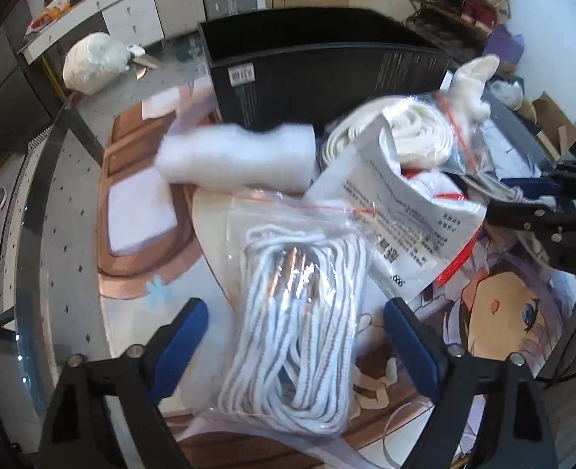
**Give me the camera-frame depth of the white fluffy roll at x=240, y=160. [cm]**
11.9

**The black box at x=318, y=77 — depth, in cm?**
10.8

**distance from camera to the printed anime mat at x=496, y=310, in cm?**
10.9

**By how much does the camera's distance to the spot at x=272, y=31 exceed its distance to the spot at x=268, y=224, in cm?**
2.7

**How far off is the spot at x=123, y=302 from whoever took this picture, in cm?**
11.7

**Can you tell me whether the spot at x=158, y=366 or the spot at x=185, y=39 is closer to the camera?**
spot at x=158, y=366

